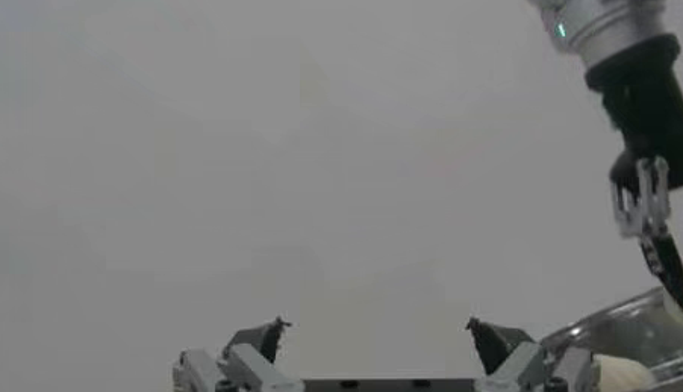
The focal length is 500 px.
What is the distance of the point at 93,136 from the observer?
2.383ft

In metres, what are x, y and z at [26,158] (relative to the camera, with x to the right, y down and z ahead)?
(-0.445, -0.053, 0.709)

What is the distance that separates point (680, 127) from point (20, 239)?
0.766m

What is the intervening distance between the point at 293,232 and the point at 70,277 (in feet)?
1.016

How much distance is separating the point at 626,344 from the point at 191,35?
71.5cm

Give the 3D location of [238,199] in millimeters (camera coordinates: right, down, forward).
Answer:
(-150, 5, 729)

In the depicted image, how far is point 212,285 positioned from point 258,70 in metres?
0.334

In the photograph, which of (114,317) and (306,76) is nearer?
(114,317)

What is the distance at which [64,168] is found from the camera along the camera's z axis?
71.1cm

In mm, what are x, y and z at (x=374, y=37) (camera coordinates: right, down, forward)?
(54, -258, 822)

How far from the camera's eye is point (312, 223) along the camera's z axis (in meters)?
0.734

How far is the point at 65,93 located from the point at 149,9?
0.180m

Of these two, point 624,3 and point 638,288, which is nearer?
point 624,3

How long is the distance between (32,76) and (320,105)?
42.2 cm

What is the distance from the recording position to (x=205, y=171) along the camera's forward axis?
28.85 inches

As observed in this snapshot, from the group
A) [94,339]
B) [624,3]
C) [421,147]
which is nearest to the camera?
[624,3]

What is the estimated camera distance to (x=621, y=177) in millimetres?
355

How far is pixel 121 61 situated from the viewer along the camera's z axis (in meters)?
0.758

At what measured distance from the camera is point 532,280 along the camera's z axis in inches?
29.63

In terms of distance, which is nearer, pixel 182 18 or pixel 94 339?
pixel 94 339

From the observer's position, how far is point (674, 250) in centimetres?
32.8

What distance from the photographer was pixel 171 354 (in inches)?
26.47

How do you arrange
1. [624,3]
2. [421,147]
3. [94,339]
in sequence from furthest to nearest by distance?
[421,147]
[94,339]
[624,3]
